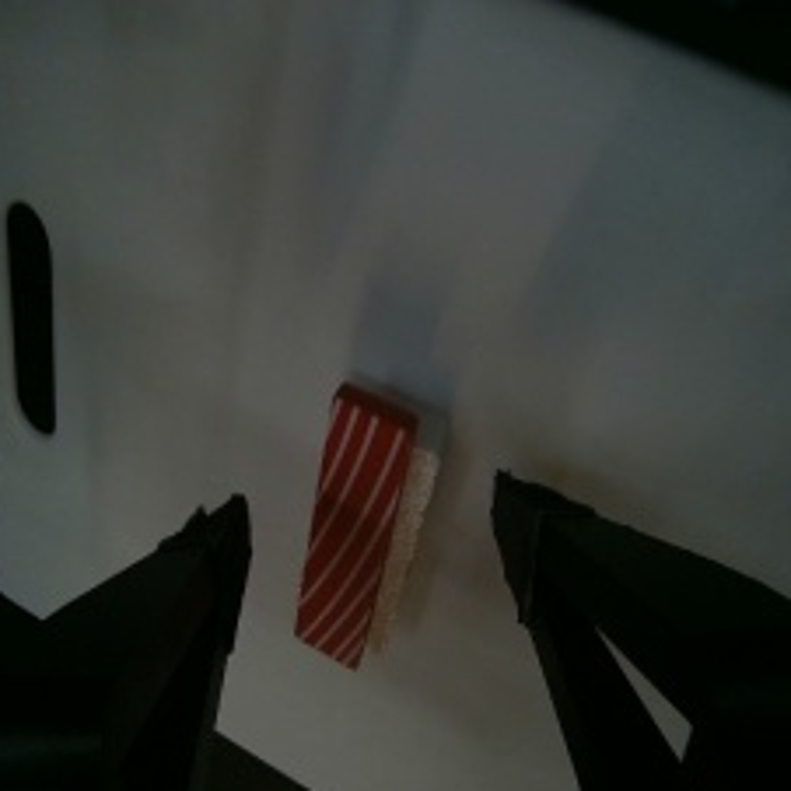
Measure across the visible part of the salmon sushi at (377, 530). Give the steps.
Physical size ≈ 3.6 cm
Opposite edges: (313, 518), (413, 538)
Size in the image = √((413 − 313)² + (538 − 518)²) = 102 px
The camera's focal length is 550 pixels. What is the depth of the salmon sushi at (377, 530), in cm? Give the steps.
Distance = focal length × physical size / size in the image = 550 × 3.6 / 102 = 19.4 cm
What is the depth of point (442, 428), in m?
0.19
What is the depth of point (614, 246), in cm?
16.5
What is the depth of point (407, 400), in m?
0.20
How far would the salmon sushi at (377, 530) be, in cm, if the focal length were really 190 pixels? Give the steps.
Distance = focal length × physical size / size in the image = 190 × 3.6 / 102 = 6.7 cm
